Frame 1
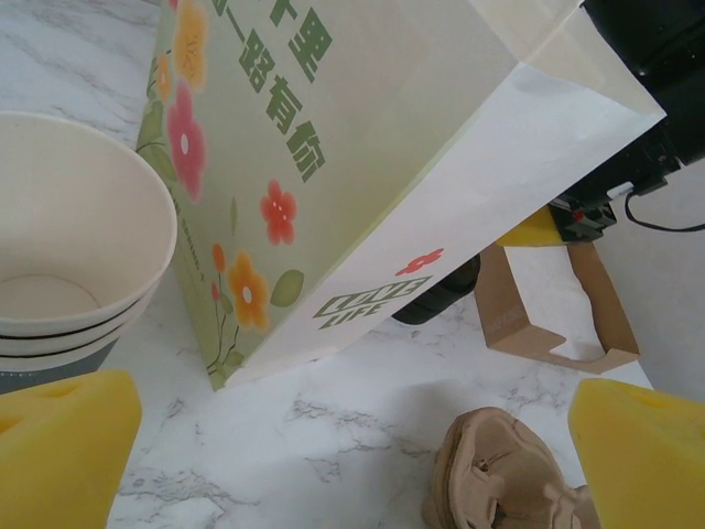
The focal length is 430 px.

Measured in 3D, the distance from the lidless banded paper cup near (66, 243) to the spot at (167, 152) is 101 millimetres.
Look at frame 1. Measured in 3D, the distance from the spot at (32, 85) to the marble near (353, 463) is 379 millimetres.
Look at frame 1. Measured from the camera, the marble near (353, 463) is 312 millimetres away.
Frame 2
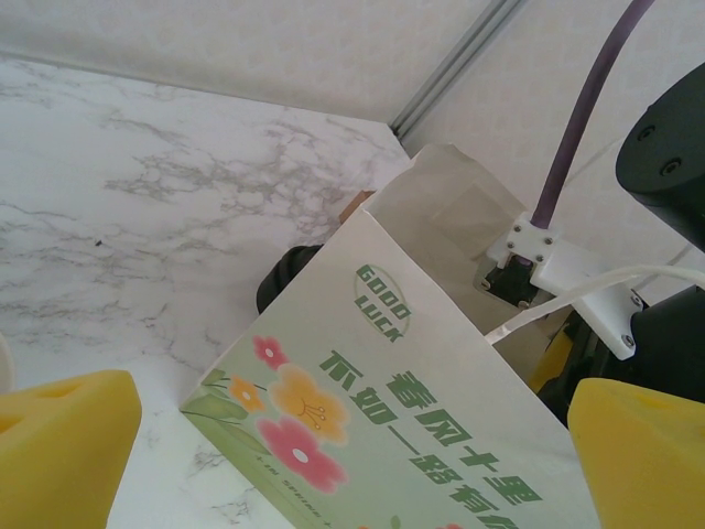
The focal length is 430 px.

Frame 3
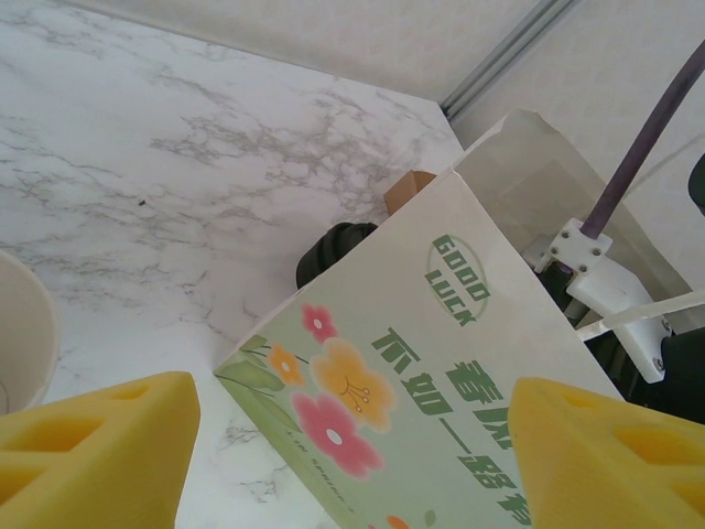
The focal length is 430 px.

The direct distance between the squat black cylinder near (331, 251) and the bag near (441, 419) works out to 216 millimetres.
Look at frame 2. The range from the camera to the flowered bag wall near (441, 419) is 194 millimetres.
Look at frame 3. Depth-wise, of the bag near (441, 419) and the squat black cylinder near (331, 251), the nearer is the bag.
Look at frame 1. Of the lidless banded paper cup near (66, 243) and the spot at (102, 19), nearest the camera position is the lidless banded paper cup near (66, 243).
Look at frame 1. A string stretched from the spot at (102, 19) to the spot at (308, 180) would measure 383 millimetres.
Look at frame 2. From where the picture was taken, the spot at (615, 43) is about 175 millimetres away.
